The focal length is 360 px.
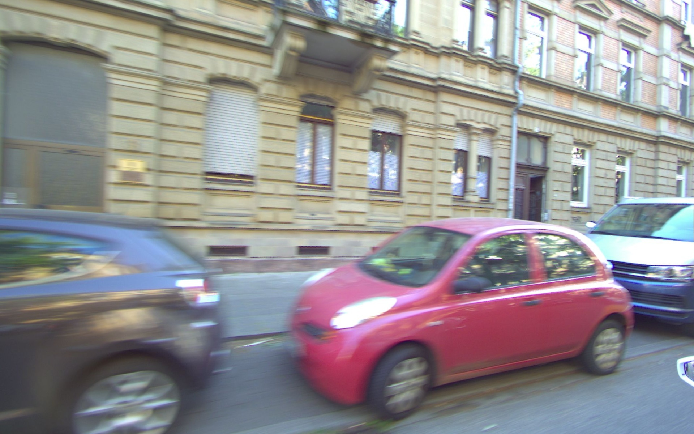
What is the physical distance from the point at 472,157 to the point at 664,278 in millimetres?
5851

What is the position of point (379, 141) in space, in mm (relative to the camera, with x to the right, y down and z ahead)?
(786, -1947, 9301)

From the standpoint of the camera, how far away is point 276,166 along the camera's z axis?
7861 millimetres

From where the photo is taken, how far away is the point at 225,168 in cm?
761

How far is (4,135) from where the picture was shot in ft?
20.1

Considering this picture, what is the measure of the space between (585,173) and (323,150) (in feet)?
32.1

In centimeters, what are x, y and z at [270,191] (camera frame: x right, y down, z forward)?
(-174, -59, 781)

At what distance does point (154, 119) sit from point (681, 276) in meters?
8.80

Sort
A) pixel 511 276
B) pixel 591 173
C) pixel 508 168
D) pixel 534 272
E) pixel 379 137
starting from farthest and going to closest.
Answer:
pixel 591 173, pixel 508 168, pixel 379 137, pixel 511 276, pixel 534 272

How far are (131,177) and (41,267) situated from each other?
4.03 m

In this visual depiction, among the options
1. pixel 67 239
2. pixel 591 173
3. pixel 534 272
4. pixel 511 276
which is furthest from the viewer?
pixel 591 173

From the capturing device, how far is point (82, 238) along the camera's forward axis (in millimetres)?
2208

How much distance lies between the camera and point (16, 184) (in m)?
6.03

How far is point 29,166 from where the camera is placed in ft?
20.1

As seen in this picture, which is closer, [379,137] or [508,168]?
[379,137]

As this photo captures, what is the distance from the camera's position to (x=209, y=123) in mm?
7479

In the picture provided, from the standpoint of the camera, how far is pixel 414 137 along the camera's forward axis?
935 cm

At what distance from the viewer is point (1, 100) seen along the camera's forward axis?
240 inches

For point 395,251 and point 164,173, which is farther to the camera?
point 164,173

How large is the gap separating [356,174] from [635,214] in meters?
5.70

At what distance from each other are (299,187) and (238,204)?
1.38 m

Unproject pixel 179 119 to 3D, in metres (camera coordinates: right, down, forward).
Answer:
(-3.37, -1.91, 7.07)

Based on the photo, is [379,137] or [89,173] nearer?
[89,173]
